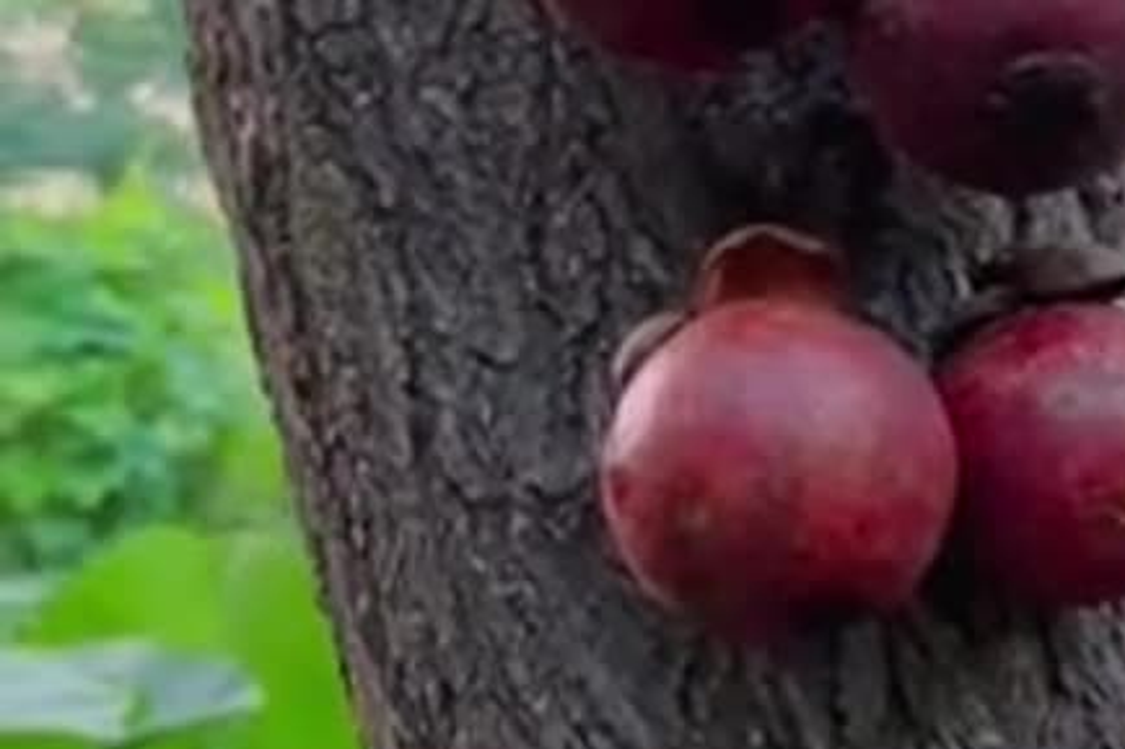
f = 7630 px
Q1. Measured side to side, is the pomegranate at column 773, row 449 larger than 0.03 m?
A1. Yes.

